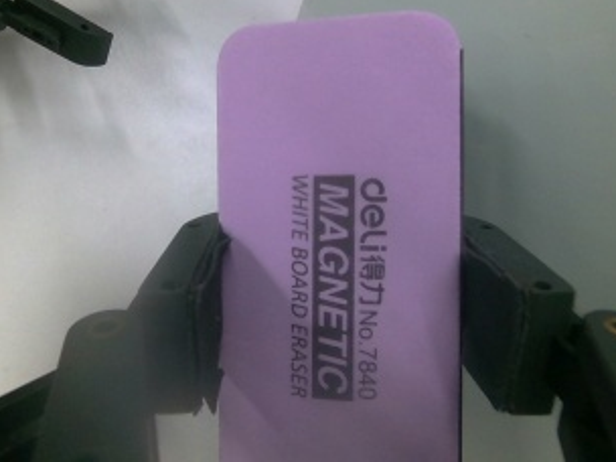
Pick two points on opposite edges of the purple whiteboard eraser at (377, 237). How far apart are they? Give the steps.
True size ≈ 4.5 cm
Opposite edges: (229, 237), (458, 237)
Size in pixels = 458 - 229 = 229 px
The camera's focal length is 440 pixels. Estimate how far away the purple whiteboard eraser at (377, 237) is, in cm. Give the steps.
Distance = focal length × true size / size in pixels = 440 × 4.5 / 229 = 8.6 cm
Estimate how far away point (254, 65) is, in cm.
9.1
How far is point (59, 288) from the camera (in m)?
0.196
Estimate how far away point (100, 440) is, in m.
0.048
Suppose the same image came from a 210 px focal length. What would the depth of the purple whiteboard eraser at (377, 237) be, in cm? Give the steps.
Distance = focal length × true size / size in pixels = 210 × 4.5 / 229 = 4.1 cm
